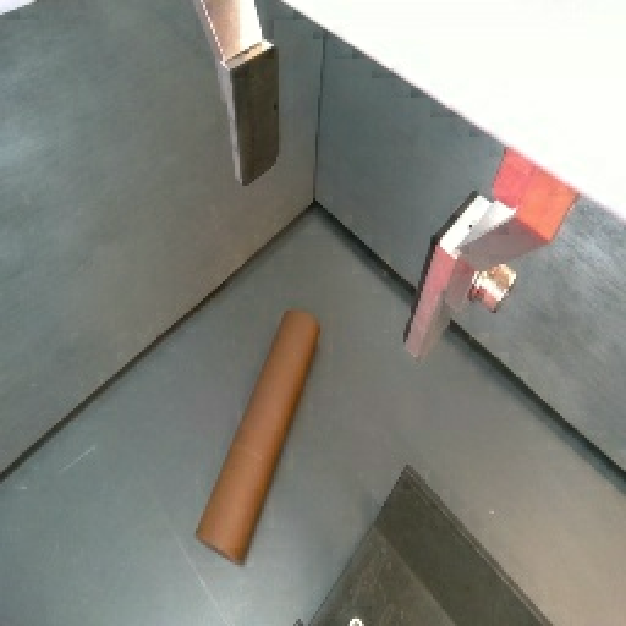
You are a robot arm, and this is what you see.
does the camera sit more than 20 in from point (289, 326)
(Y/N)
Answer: N.
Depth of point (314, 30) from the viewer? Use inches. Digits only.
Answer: 15.7
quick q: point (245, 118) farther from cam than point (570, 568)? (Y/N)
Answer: N.
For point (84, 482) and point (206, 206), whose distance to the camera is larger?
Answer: point (206, 206)
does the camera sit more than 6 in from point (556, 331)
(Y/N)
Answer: Y.
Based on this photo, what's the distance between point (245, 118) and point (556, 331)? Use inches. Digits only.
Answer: 11.1
